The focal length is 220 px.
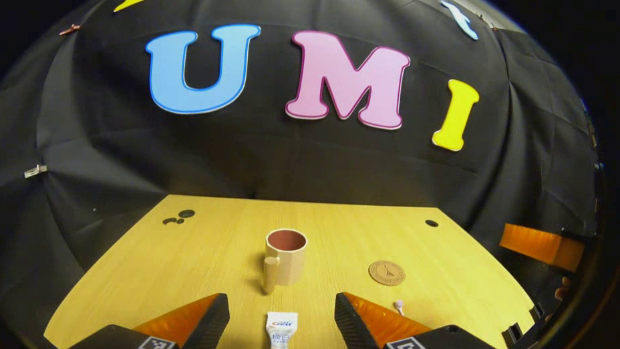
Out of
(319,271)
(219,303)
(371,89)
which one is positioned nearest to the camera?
(219,303)

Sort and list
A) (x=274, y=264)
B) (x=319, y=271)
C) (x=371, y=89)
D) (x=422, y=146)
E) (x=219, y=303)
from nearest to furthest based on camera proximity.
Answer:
(x=219, y=303) → (x=274, y=264) → (x=319, y=271) → (x=371, y=89) → (x=422, y=146)

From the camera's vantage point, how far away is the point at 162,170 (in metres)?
0.593

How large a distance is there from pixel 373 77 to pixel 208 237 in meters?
0.660

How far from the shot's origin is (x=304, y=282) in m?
0.370

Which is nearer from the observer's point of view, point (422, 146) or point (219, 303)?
point (219, 303)

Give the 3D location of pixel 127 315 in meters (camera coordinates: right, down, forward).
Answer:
(-0.309, 0.262, 0.182)

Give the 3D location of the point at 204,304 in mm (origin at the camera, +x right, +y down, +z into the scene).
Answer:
(-67, 94, 102)

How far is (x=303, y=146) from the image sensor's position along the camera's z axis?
0.625 metres

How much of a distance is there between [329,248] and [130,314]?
471mm

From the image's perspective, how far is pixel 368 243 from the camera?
1.727 ft

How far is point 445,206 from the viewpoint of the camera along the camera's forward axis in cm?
79.5

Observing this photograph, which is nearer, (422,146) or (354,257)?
(354,257)

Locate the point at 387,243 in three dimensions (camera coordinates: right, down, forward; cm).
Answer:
(21.7, 20.4, 53.5)

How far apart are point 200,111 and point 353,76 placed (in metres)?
0.436

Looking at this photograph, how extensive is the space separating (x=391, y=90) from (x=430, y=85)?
0.164m

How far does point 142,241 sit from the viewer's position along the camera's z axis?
0.392 m

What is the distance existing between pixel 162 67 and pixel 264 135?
0.393 metres

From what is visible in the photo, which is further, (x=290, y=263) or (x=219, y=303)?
(x=290, y=263)

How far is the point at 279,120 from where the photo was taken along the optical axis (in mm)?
577

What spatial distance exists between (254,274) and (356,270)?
0.221 meters

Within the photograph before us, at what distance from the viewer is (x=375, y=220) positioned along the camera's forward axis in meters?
0.656

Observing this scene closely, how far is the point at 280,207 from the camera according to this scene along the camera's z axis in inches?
26.28
